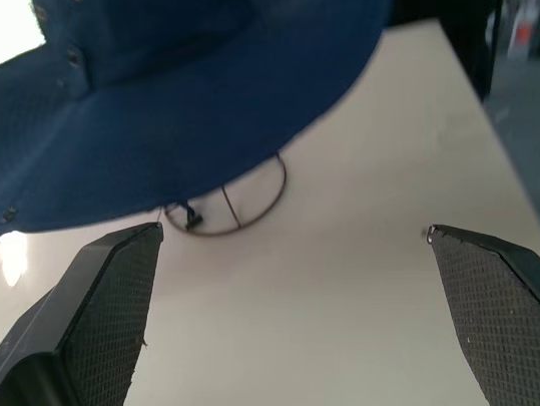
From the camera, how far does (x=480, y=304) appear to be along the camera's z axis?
3.21 inches

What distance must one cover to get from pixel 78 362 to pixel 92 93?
0.519 feet

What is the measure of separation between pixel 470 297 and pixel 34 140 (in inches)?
7.55

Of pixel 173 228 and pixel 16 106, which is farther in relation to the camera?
pixel 173 228

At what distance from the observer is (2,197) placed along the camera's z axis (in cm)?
17.3

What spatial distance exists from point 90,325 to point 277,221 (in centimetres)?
32.7

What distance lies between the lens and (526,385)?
0.068m

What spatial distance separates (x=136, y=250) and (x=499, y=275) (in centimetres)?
7.3

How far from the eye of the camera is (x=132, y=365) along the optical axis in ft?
0.262

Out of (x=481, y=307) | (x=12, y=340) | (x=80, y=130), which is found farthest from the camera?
(x=80, y=130)

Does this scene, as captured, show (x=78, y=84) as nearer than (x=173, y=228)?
Yes

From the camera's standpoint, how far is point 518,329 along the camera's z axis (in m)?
0.070

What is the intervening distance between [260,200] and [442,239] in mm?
320

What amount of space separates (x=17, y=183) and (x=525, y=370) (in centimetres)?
19.4

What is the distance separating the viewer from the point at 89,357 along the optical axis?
0.208 ft

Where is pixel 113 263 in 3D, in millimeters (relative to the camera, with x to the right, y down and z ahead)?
(-29, 11, 73)

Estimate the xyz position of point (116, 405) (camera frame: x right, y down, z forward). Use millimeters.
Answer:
(-29, 38, 72)

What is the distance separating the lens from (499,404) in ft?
0.247

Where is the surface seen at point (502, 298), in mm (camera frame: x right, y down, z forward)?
(44, 18, 75)

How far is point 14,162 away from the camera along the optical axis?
182 millimetres

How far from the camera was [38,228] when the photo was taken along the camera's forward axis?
0.526 feet

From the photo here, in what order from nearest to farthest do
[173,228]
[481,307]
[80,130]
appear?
[481,307], [80,130], [173,228]

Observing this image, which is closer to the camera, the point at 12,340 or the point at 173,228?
the point at 12,340
